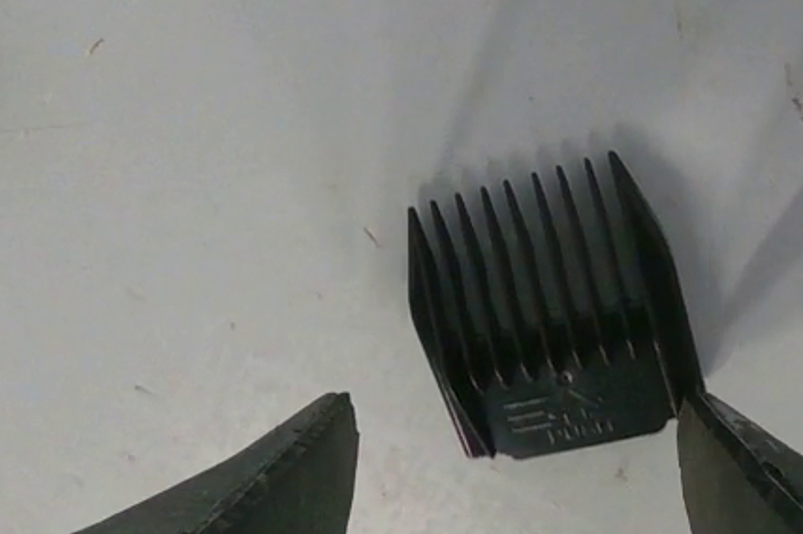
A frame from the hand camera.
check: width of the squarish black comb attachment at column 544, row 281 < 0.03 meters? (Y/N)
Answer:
N
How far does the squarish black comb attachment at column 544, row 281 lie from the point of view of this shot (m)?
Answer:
about 0.147 meters
